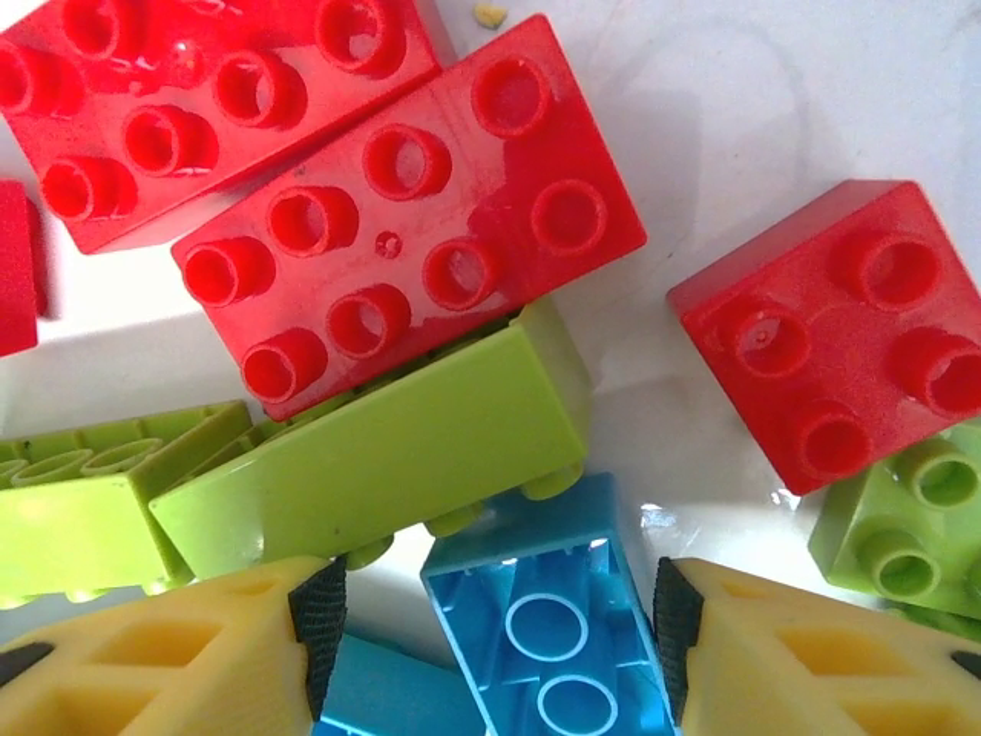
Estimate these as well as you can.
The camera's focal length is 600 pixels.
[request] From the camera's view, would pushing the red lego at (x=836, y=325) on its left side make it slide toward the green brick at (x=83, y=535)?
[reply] no
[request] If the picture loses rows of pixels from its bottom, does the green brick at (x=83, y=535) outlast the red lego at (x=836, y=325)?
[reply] no
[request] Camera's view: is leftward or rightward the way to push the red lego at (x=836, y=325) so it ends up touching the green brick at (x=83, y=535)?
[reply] leftward
